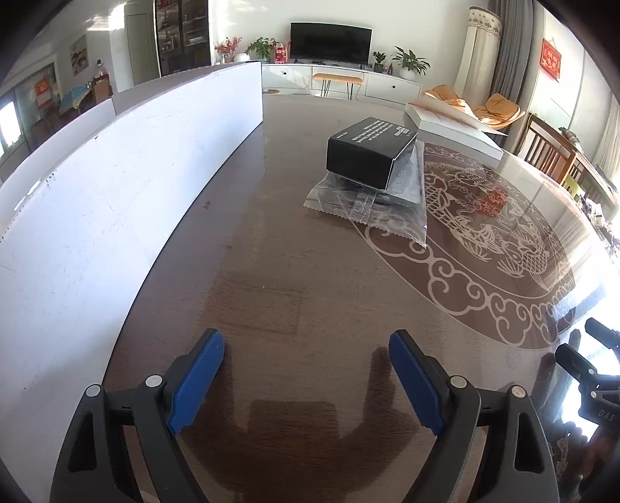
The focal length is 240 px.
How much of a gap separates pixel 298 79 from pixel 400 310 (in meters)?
2.854

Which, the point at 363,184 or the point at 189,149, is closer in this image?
the point at 189,149

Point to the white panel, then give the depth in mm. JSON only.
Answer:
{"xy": [128, 185], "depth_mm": 107}

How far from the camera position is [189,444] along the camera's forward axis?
0.085 meters

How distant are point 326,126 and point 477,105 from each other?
2.527 meters

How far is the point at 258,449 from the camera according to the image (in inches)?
3.45

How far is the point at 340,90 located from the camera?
2.028 m

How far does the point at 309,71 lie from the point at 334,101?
7.780 feet

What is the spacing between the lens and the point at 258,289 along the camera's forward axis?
0.141 m

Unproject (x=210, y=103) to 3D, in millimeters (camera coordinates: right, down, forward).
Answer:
(-85, -151, 167)

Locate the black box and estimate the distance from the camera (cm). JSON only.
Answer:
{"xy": [368, 153], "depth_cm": 17.1}

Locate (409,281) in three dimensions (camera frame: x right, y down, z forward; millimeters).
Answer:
(71, 9, 149)

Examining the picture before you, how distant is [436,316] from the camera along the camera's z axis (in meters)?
0.133

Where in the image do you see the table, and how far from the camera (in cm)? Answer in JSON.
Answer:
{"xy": [271, 271], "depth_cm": 15.0}

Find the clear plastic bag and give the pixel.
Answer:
(371, 201)

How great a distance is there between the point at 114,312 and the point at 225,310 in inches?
2.87

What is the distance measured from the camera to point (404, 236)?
173mm

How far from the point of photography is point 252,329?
126 millimetres

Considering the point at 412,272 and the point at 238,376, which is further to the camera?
the point at 412,272

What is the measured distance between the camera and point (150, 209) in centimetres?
13.3

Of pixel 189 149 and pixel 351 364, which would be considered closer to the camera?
pixel 351 364
